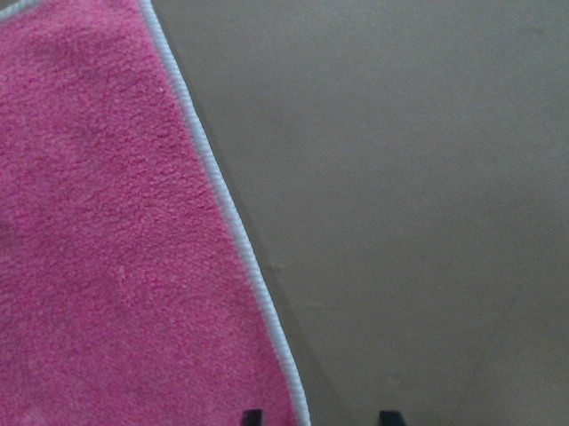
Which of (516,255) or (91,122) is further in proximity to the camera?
(91,122)

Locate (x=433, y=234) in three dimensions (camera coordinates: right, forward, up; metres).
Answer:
(0.058, 0.161, -0.009)

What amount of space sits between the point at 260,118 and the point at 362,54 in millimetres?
49

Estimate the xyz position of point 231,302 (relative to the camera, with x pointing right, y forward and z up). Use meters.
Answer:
(-0.022, 0.167, -0.037)

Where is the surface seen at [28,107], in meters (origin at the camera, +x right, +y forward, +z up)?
(-0.116, 0.185, 0.047)

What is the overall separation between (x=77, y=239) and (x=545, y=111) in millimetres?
197

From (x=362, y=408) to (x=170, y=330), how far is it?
0.08 meters

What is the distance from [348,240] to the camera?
0.17 m

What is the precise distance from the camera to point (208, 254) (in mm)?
170

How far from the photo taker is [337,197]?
6.56 inches

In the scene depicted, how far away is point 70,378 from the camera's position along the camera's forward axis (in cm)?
17.5

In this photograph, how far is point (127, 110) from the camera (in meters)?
0.18

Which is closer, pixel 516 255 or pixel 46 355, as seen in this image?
pixel 516 255

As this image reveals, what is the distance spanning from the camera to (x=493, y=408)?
154 millimetres

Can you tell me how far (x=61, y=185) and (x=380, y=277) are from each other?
0.14 metres

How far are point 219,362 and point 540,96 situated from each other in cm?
16.4

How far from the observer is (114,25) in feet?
0.59

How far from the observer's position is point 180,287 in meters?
0.17

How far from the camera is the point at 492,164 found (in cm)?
15.9

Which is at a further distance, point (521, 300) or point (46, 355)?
point (46, 355)

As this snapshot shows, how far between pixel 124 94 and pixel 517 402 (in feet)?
0.66
